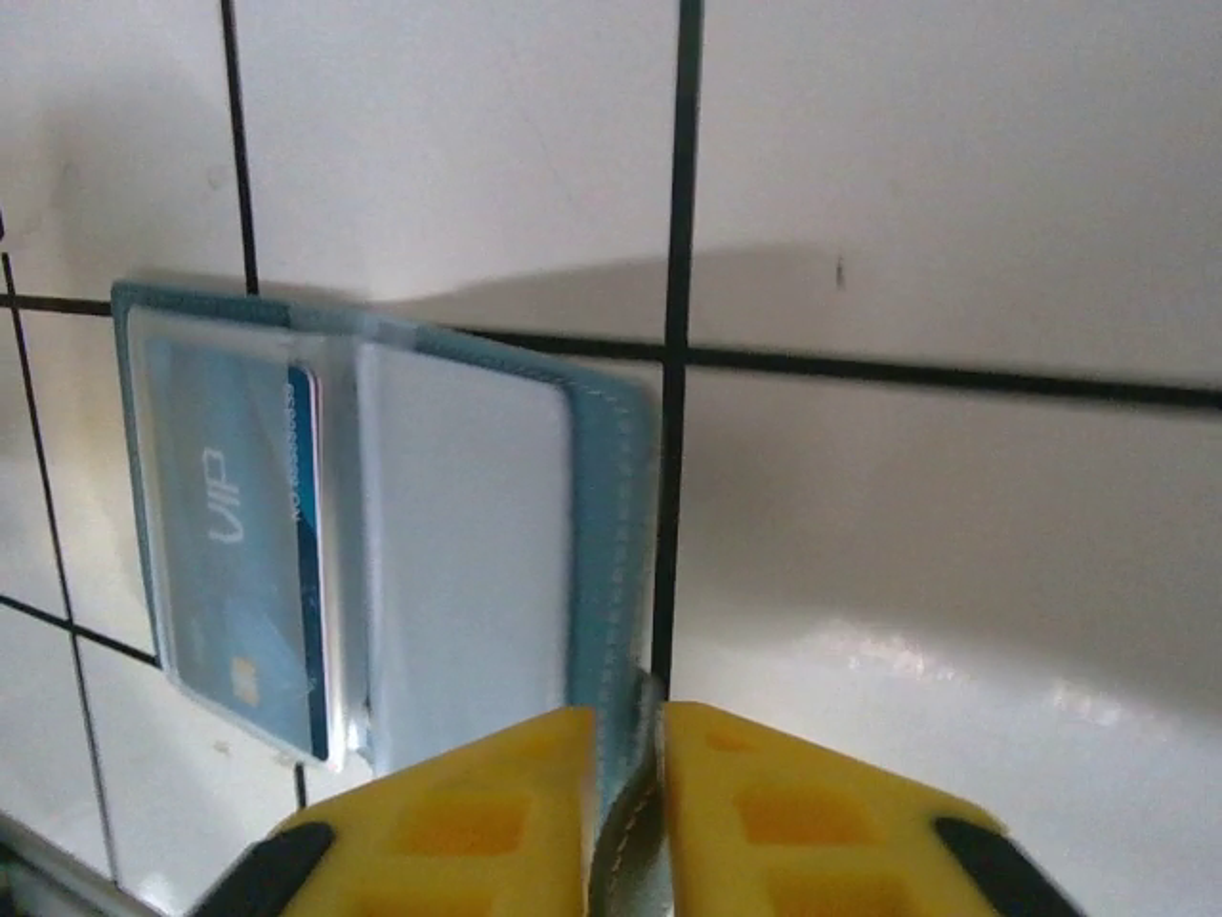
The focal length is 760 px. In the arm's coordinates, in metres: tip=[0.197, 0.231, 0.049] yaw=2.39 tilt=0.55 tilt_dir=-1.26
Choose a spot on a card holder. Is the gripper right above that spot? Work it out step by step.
Card holder: at (478, 553)
Spot straight below the gripper: (734, 629)
Gap right in the picture ≈ -0.049 m
Gap up in the picture ≈ 0.008 m
Picture right, in the arm's axes = (cos(yaw), sin(yaw)) = (cos(2.39), sin(2.39)) = (-0.731, 0.683)
Picture up, in the arm's axes = (-sin(yaw), cos(yaw)) = (-0.683, -0.731)
Move = gap right × picture right + gap up × picture up = -0.049 × (-0.731, 0.683) + 0.008 × (-0.683, -0.731) = (0.030, -0.039) m
Goal = tip + move = (0.197, 0.231) + (0.030, -0.039) = (0.227, 0.192) m
Distance to move = √(0.030² + (-0.039)²) = 0.049 m
Lined up (within 0.02 m)? 0.049 ≥ 0.02, so no
